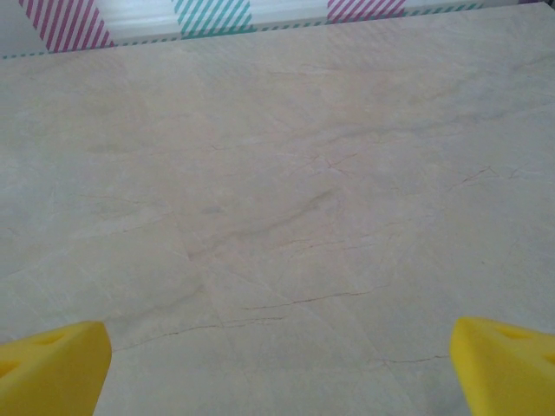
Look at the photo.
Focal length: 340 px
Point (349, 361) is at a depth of 0.151 m.
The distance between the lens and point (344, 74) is 0.301 m.
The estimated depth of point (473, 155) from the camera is 0.222 m.
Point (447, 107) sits 0.256 m from the camera.
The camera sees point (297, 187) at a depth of 0.221 m.
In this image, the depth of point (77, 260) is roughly 0.202 m.
